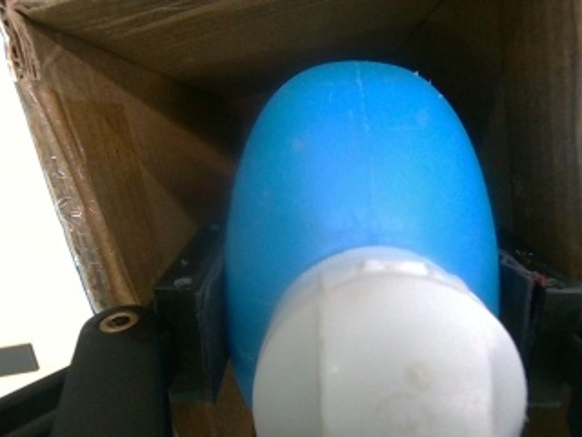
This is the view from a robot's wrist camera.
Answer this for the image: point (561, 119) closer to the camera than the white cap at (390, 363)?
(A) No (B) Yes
A

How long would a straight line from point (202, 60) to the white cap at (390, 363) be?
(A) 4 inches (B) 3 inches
A

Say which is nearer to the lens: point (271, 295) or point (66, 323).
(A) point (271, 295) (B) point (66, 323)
A

